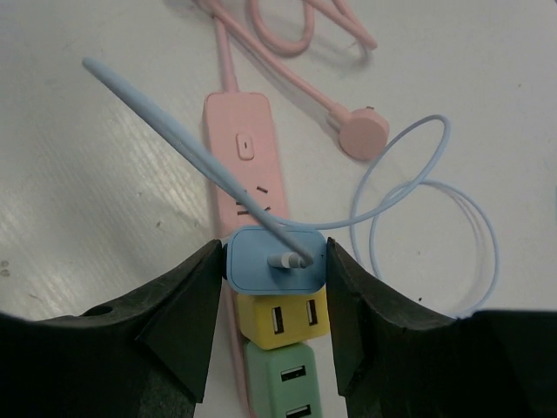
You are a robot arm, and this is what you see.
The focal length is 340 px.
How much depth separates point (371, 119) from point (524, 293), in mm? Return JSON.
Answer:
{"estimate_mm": 68}
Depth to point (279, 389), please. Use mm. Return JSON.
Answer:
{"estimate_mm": 156}
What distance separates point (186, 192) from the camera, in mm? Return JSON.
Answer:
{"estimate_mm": 229}
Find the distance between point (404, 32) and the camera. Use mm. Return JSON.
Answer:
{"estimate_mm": 319}
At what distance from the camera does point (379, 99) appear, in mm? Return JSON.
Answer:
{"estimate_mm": 296}
